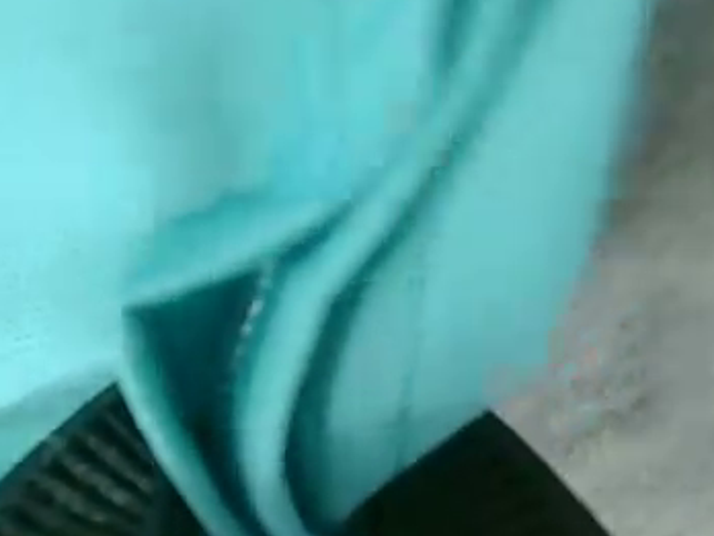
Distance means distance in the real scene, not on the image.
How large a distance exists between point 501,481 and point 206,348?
40 mm

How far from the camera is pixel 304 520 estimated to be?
0.360 ft

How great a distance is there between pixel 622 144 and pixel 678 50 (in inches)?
0.49

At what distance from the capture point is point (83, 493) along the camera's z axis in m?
0.095

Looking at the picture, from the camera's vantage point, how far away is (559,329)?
0.422ft

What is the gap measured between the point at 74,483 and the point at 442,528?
0.123 feet

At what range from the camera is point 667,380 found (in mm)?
133

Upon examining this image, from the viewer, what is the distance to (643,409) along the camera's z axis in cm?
13.6

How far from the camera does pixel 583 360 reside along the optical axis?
131 mm

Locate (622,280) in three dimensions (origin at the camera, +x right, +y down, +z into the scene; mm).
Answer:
(35, 2, 123)

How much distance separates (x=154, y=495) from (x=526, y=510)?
0.038 metres

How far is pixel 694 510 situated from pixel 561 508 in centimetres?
6.3

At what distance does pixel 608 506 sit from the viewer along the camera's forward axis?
5.81 inches

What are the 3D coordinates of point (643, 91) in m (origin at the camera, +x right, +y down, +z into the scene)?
(0.033, -0.020, 0.107)

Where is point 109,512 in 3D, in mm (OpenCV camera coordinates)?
(-25, 24, 94)

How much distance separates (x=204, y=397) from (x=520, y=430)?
1.97 inches

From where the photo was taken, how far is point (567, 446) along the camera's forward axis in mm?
141

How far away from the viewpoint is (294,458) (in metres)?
0.109
